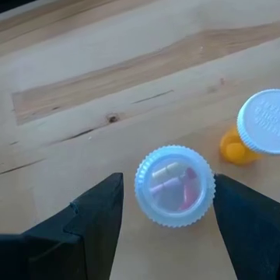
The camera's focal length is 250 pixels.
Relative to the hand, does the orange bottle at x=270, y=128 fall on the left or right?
Right, as far as I can tell.
